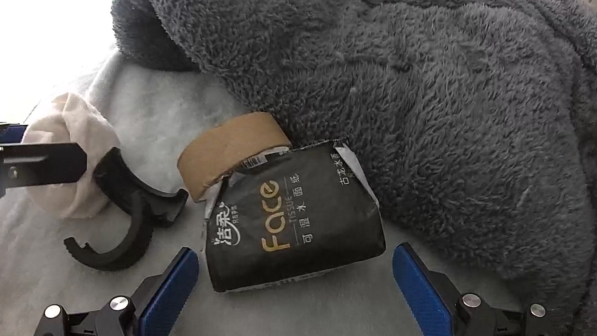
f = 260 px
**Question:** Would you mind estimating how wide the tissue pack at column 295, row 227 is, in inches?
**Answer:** 2.8 in.

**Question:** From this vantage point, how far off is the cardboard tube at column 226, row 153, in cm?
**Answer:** 11.4 cm.

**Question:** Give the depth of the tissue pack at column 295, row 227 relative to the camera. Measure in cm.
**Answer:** 10.0 cm.

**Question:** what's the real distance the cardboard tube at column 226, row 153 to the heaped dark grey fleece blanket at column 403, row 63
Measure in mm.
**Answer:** 98 mm.

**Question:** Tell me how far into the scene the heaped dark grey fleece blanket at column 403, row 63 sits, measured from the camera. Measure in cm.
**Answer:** 11.8 cm.

